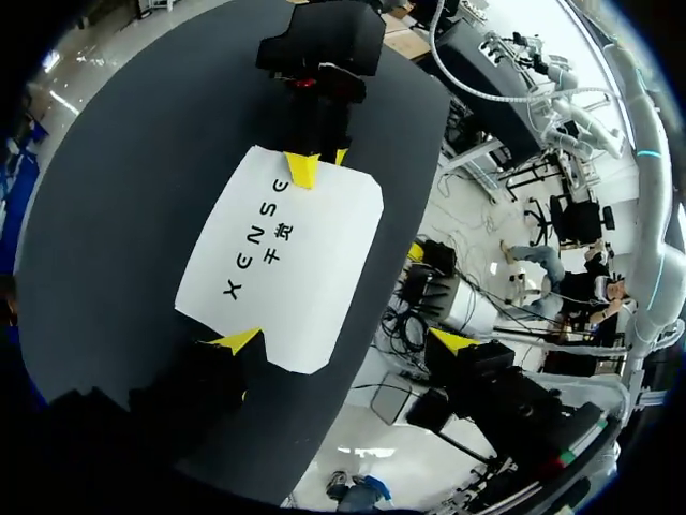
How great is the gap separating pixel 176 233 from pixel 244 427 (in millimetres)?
268

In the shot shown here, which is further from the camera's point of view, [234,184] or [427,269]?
[427,269]

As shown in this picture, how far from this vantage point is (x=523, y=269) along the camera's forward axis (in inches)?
70.35

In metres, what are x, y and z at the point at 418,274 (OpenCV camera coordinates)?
(0.386, 0.116, 1.144)

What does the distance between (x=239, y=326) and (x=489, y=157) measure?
169.5cm

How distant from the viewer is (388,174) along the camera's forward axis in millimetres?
333

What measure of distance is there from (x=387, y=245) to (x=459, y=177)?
158.3 centimetres

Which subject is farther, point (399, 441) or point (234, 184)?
point (399, 441)

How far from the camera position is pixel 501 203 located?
5.819ft

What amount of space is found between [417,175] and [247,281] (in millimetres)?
313

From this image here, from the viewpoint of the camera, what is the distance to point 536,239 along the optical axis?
81.65 inches

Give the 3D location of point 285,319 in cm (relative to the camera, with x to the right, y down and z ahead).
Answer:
(-4.7, 5.4, 17.1)

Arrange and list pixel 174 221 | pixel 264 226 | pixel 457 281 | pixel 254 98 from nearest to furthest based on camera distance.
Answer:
pixel 264 226 → pixel 174 221 → pixel 254 98 → pixel 457 281

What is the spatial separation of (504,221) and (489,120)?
128.1 cm

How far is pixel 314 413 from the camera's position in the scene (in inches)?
9.90

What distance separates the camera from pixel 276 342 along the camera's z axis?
165 millimetres

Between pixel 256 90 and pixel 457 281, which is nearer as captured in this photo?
pixel 256 90

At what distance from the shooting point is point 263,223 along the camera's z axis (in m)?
0.195

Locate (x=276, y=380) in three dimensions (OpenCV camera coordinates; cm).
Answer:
(-8.6, 16.0, 24.1)

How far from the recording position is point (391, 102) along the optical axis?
1.171ft

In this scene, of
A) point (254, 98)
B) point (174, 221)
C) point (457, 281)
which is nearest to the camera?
point (174, 221)

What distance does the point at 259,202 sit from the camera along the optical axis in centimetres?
20.2

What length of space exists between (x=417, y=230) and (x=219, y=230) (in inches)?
10.96
